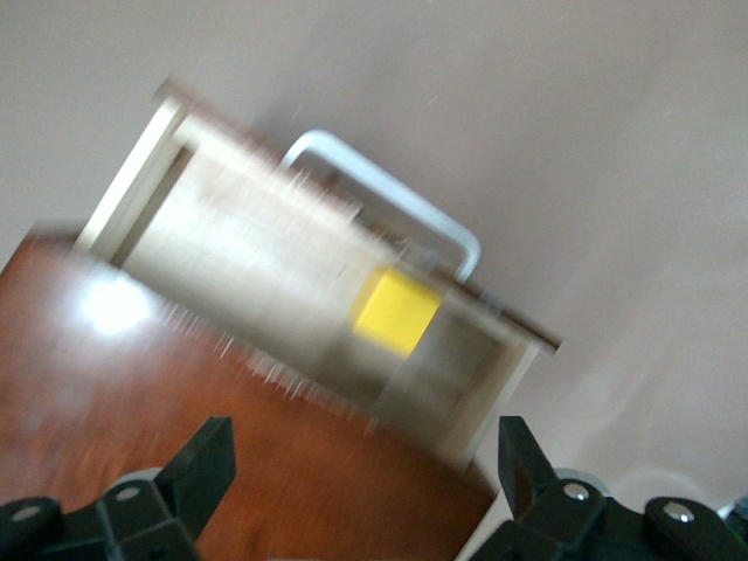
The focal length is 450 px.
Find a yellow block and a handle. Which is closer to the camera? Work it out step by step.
Yellow block: at (397, 313), depth ~ 34.7 cm
Handle: at (386, 193), depth ~ 48.4 cm
Depths: 34.7 < 48.4
Closer to the camera: yellow block
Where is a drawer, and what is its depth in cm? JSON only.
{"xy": [270, 250], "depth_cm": 36.4}
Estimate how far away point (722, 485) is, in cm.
61.7
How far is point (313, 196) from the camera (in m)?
0.311
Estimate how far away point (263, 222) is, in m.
0.361
